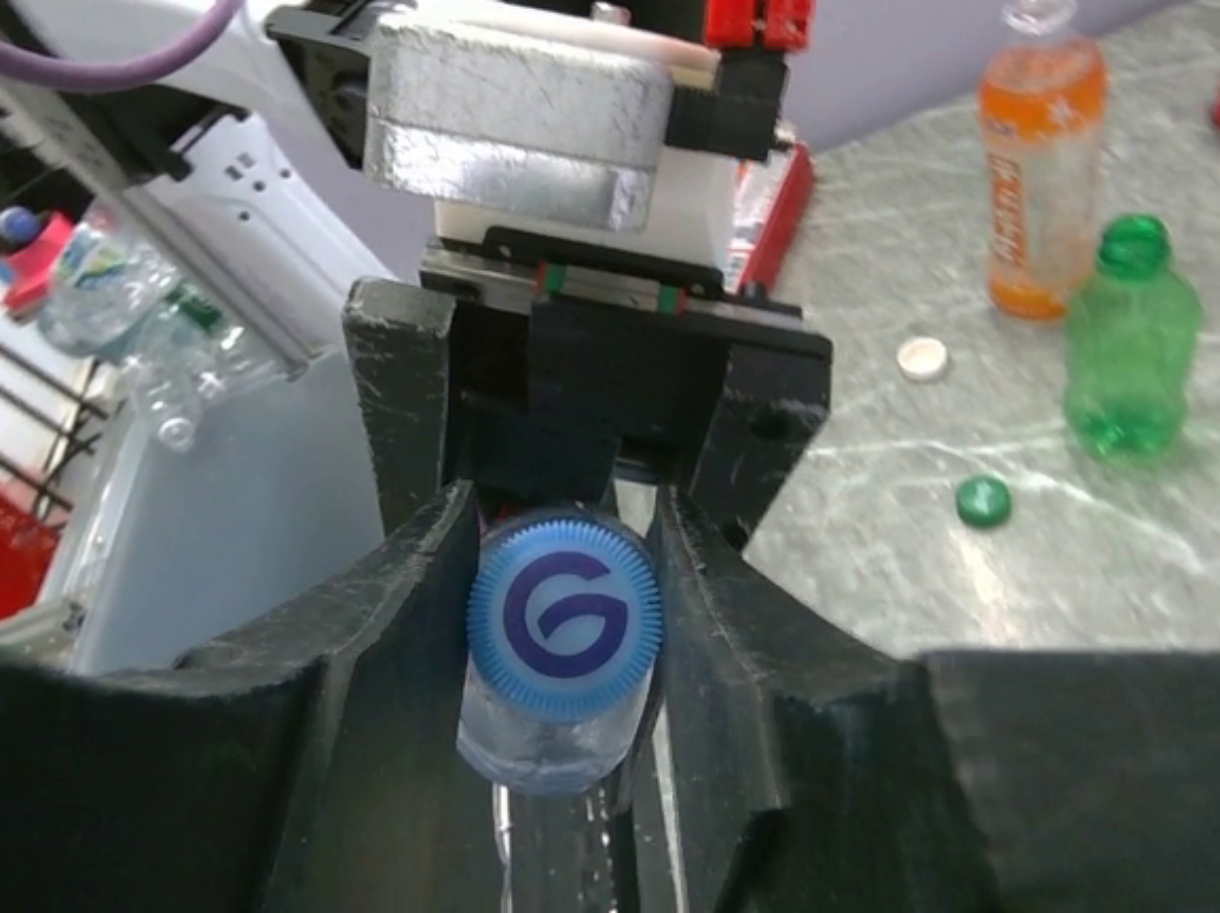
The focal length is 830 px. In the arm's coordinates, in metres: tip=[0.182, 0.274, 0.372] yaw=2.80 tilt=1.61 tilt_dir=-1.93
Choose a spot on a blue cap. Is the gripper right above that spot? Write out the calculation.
Blue cap: at (563, 607)
Spot straight below the gripper: (880, 908)
Gap right in the picture ~ 0.003 m
Gap up in the picture ~ -0.023 m (measured parallel to the ground, though from here the point appears above the landing spot)
Picture right, in the arm's axes = (cos(yaw), sin(yaw)) = (cos(2.80), sin(2.80)) = (-0.942, 0.335)
Picture up, in the arm's axes = (-sin(yaw), cos(yaw)) = (-0.335, -0.942)
Move = gap right * picture right + gap up * picture up = 0.003 * (-0.942, 0.335) + (-0.023) * (-0.335, -0.942) = (0.005, 0.023) m
Goal = tip + move = (0.182, 0.274) + (0.005, 0.023) = (0.187, 0.297) m
Length of the move = sqrt(0.005**2 + 0.023**2) = 0.024 m
Lined up (within 0.02 m)? 0.024 >= 0.02, so no
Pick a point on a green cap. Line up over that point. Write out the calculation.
Green cap: at (982, 499)
Spot straight below the gripper: (880, 908)
Gap right in the picture ~ 0.104 m
Gap up in the picture ~ 0.200 m
Picture right, in the arm's axes = (cos(yaw), sin(yaw)) = (cos(2.80), sin(2.80)) = (-0.942, 0.335)
Picture up, in the arm's axes = (-sin(yaw), cos(yaw)) = (-0.335, -0.942)
Move = gap right * picture right + gap up * picture up = 0.104 * (-0.942, 0.335) + 0.200 * (-0.335, -0.942) = (-0.165, -0.154) m
Goal = tip + move = (0.182, 0.274) + (-0.165, -0.154) = (0.017, 0.120) m
Length of the move = sqrt((-0.165)**2 + (-0.154)**2) = 0.226 m
Lined up to begin with (within 0.02 m)? 0.226 >= 0.02, so no
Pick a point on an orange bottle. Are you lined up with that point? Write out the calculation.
Orange bottle: at (1041, 94)
Spot straight below the gripper: (880, 908)
Gap right in the picture ~ 0.184 m
Gap up in the picture ~ 0.328 m
Picture right, in the arm's axes = (cos(yaw), sin(yaw)) = (cos(2.80), sin(2.80)) = (-0.942, 0.335)
Picture up, in the arm's axes = (-sin(yaw), cos(yaw)) = (-0.335, -0.942)
Move = gap right * picture right + gap up * picture up = 0.184 * (-0.942, 0.335) + 0.328 * (-0.335, -0.942) = (-0.283, -0.247) m
Goal = tip + move = (0.182, 0.274) + (-0.283, -0.247) = (-0.101, 0.027) m
Length of the move = sqrt((-0.283)**2 + (-0.247)**2) = 0.376 m
Lined up (within 0.02 m)? 0.376 >= 0.02, so no
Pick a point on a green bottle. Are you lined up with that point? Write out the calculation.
Green bottle: at (1136, 315)
Spot straight below the gripper: (880, 908)
Gap right in the picture ~ 0.187 m
Gap up in the picture ~ 0.214 m
Picture right, in the arm's axes = (cos(yaw), sin(yaw)) = (cos(2.80), sin(2.80)) = (-0.942, 0.335)
Picture up, in the arm's axes = (-sin(yaw), cos(yaw)) = (-0.335, -0.942)
Move = gap right * picture right + gap up * picture up = 0.187 * (-0.942, 0.335) + 0.214 * (-0.335, -0.942) = (-0.248, -0.139) m
Goal = tip + move = (0.182, 0.274) + (-0.248, -0.139) = (-0.066, 0.135) m
Length of the move = sqrt((-0.248)**2 + (-0.139)**2) = 0.284 m
Lined up (within 0.02 m)? 0.284 >= 0.02, so no
